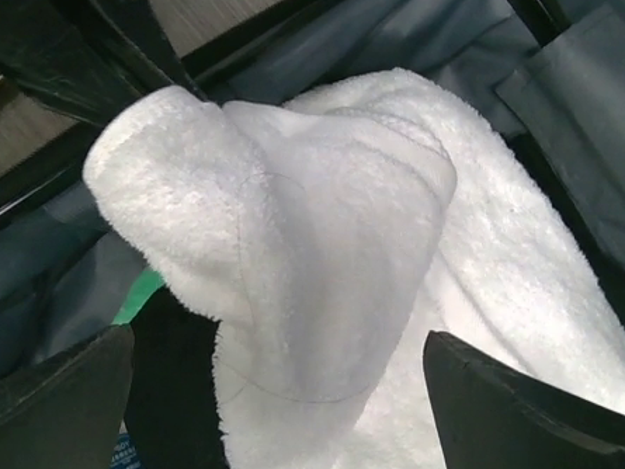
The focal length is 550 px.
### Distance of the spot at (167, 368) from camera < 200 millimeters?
no

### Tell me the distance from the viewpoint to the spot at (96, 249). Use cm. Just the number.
33

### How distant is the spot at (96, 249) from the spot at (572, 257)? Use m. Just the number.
0.27

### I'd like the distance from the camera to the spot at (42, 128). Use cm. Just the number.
34

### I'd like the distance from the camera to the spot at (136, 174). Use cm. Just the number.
16

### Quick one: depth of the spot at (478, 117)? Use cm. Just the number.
30

